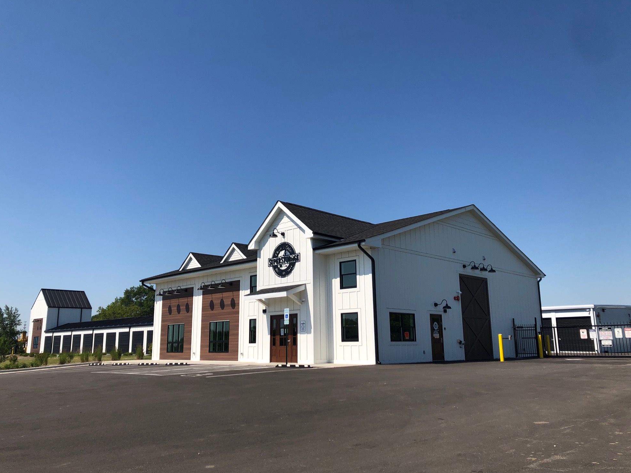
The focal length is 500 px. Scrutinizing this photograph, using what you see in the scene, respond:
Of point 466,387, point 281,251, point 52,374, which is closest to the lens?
point 466,387

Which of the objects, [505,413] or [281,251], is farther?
[281,251]

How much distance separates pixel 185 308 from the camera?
32.7 metres

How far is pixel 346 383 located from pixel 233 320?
16.9m

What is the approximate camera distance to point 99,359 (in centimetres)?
3217

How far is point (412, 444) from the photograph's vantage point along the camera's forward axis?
6.27m

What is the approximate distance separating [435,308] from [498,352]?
684cm

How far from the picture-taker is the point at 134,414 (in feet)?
30.0

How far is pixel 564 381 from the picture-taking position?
1278 centimetres

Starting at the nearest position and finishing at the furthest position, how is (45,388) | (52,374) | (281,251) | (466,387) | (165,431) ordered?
(165,431)
(466,387)
(45,388)
(52,374)
(281,251)

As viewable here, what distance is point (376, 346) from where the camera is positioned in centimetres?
2090

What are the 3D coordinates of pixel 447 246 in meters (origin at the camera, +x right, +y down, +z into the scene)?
(6.99, 0.54, 26.13)

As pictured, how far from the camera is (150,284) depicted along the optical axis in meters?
37.3

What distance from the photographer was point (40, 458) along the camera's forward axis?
239 inches

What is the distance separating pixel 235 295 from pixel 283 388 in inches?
678

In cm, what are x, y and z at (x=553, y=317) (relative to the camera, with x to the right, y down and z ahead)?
(1905, 652, 3947)

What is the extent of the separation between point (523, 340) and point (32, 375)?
26.5 metres

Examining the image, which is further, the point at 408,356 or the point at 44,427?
the point at 408,356

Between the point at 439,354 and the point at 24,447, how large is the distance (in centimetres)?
2024

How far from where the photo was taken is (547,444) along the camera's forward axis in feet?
20.2

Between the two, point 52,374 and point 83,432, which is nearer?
point 83,432

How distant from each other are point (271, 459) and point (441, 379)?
28.2 feet

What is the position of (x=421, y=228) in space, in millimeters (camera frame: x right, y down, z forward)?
(5225, -374, 24494)
